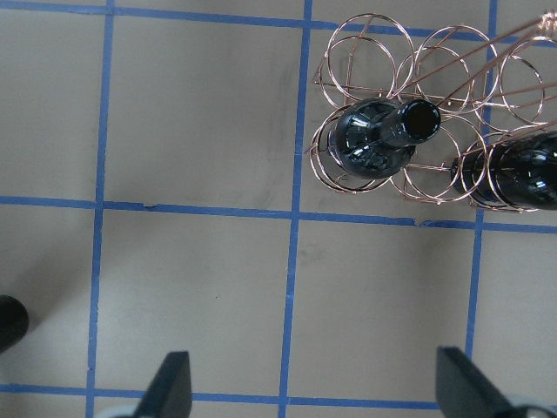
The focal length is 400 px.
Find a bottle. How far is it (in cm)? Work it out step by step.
Pixel: (378, 134)
Edges: (384, 100), (384, 178)
Span in the image = 178 - 100 = 78 px
Actual span ≈ 6.6 cm
Distance = focal length * actual span / span in the image = 400 * 6.6 / 78 = 33.8 cm
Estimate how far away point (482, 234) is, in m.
0.52
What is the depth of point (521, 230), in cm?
52.2
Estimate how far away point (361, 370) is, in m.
0.52
